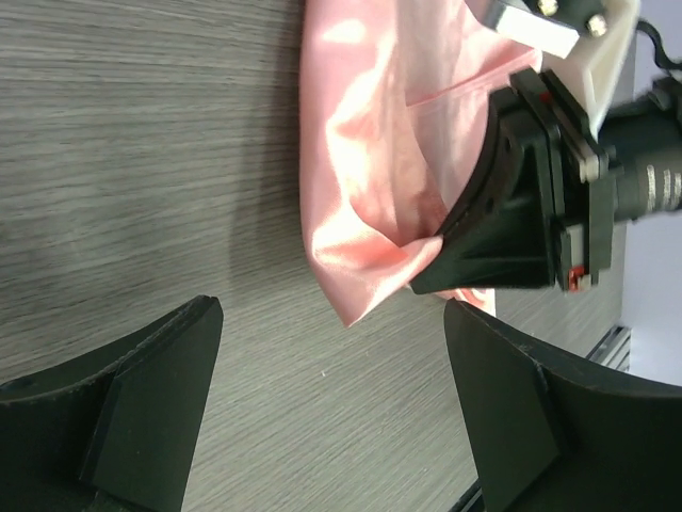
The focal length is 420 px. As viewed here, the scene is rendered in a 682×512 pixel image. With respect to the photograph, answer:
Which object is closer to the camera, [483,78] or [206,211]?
[206,211]

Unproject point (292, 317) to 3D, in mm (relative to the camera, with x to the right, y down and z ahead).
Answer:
(-25, 29, 210)

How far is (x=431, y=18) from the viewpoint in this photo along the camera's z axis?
0.856ft

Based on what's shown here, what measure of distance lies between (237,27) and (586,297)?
21.03 inches

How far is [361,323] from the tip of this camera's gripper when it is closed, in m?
0.100

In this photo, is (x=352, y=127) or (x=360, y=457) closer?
(x=352, y=127)

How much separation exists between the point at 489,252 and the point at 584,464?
0.540ft

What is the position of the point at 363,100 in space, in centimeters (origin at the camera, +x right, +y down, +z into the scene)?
(1.1, -8.2, 21.8)

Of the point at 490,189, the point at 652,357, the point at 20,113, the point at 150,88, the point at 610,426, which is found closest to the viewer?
the point at 610,426

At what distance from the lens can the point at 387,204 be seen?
243mm

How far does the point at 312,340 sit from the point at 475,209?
0.356ft

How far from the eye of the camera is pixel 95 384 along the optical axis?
7.4cm

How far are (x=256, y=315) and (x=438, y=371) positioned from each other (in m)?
0.169

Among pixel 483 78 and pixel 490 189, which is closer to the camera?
pixel 490 189

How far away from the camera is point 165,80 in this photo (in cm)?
15.8

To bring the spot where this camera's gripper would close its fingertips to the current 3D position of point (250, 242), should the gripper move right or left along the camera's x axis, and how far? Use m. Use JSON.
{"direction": "left", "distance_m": 0.038}

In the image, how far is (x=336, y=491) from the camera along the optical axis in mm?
244

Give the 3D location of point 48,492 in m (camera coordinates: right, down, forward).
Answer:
(-0.046, 0.036, 0.064)

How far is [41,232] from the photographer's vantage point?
0.135m

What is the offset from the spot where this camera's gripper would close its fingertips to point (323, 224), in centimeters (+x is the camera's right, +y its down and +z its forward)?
(-0.6, -3.4, 5.1)

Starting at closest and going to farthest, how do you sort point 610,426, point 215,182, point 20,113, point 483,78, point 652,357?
point 610,426 < point 20,113 < point 215,182 < point 483,78 < point 652,357

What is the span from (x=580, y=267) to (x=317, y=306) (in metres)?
0.130

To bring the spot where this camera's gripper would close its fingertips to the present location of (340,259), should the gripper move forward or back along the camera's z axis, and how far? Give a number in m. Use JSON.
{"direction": "forward", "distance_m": 0.055}

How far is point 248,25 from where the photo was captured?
18.0 centimetres

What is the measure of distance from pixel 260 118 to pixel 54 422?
15.3 cm

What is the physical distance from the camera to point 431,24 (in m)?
0.261

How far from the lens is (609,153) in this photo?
0.533ft
